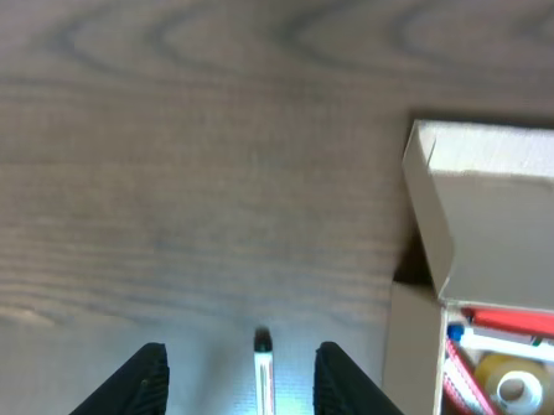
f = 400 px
If the tape gets towed away from the middle of the image, which side goes last, right or left? Return JSON.
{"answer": "left"}
If the gripper shifted slightly right, as seen from its camera, would its distance to the tape become larger or smaller? Return JSON.
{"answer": "smaller"}
